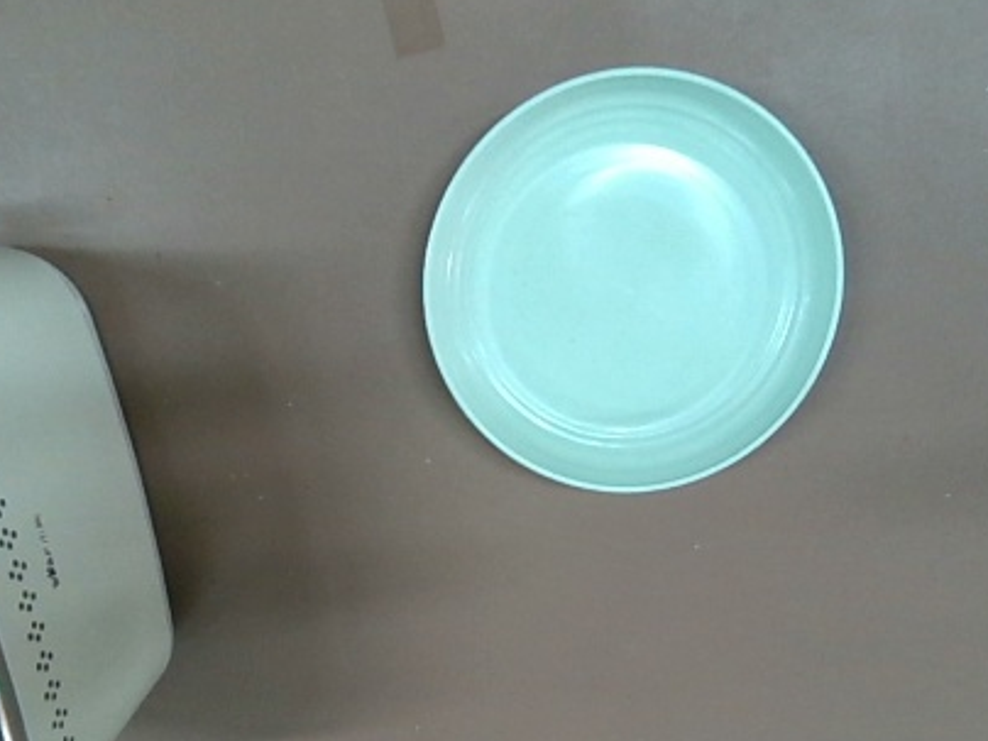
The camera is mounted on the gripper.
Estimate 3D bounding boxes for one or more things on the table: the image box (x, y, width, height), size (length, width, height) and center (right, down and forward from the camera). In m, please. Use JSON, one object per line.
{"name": "mint green plate", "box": [423, 68, 421, 424], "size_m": [0.196, 0.194, 0.018], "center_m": [0.066, -0.040, 0.476]}

